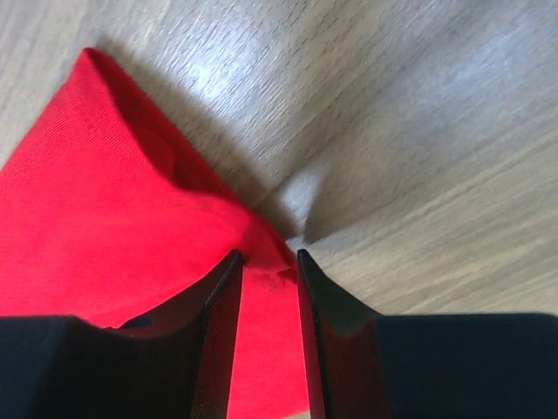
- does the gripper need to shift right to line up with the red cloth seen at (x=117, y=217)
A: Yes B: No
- B
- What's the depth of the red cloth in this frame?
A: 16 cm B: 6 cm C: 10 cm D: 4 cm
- A
